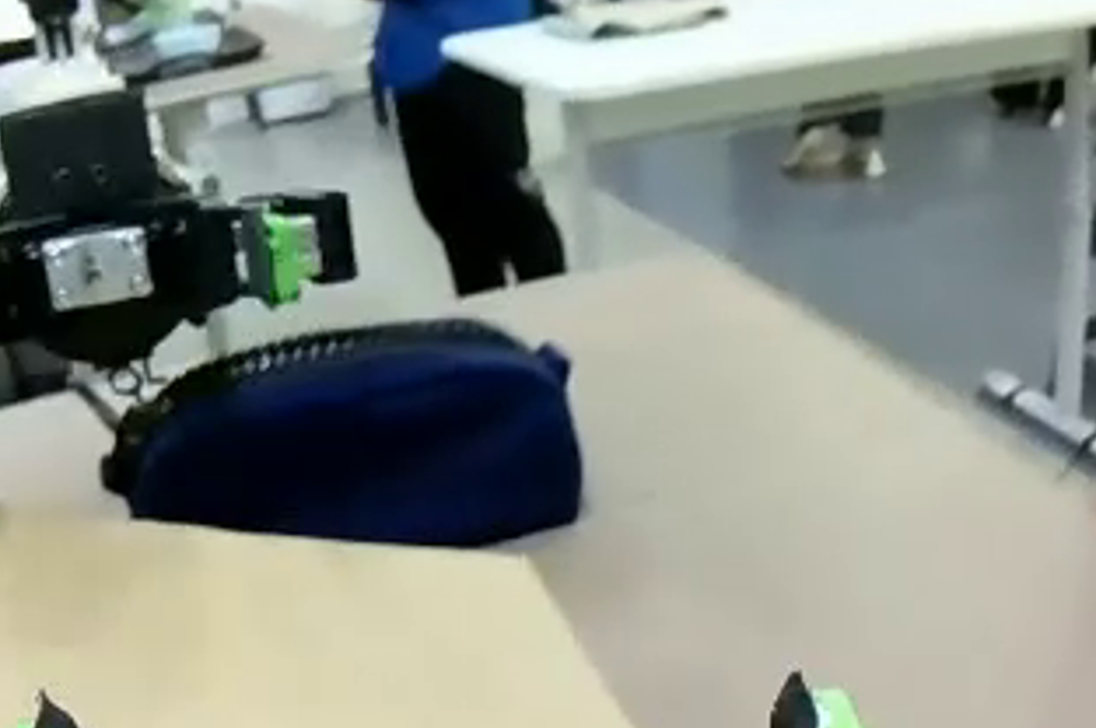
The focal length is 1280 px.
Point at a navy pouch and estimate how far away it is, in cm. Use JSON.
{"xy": [390, 432], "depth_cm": 55.9}
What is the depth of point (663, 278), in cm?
86.4
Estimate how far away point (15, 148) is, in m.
0.417
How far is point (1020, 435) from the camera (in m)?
2.166
